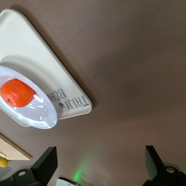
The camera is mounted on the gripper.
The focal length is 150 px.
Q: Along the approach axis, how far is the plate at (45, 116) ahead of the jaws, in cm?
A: The plate at (45, 116) lies ahead of the gripper tips, along the gripper axis, by 28.0 centimeters.
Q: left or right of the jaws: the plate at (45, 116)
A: Relative to my fingers, the plate at (45, 116) is on my left.
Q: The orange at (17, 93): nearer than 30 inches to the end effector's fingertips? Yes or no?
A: Yes
